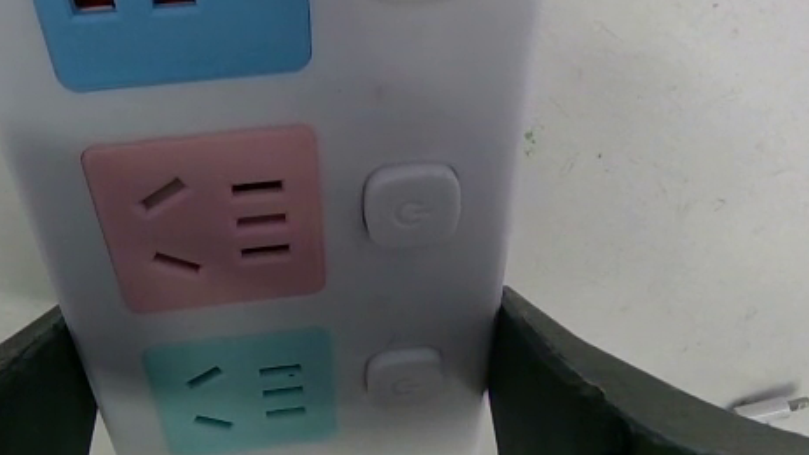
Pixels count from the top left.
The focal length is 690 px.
Question: Does a leftward nudge carry the socket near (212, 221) away from the centre or toward the centre of the image?
Answer: Away from the centre

Question: Were the socket exchanged with an item placed at the very middle of the picture, in which direction, left or right, would the item be carried?
Answer: Left

